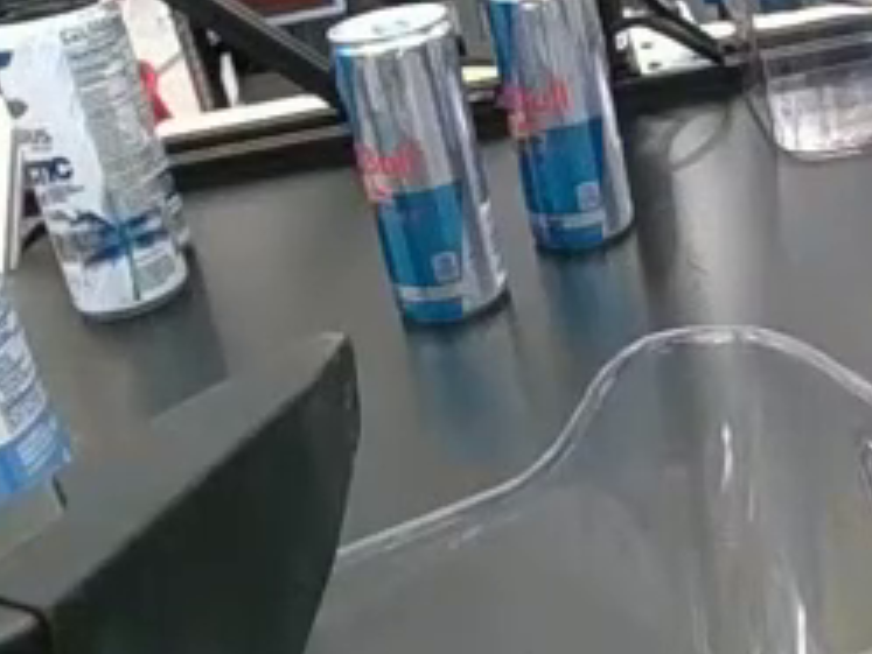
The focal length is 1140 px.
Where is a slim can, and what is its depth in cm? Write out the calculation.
Position in the image: (544, 15)
Edges: (507, 114), (611, 97)
Size in pixels = sqrt((611 - 507)^2 + (114 - 97)^2) = 105 px
Actual size ≈ 5.1 cm
Depth = focal length * actual size / size in pixels = 1140 * 5.1 / 105 = 55.4 cm
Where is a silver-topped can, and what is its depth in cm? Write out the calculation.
Position in the image: (61, 54)
Edges: (27, 171), (156, 128)
Size in pixels = sqrt((156 - 27)^2 + (171 - 128)^2) = 136 px
Actual size ≈ 6.6 cm
Depth = focal length * actual size / size in pixels = 1140 * 6.6 / 136 = 55.3 cm
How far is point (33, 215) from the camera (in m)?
0.762
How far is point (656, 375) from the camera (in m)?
0.446
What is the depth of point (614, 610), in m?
0.330
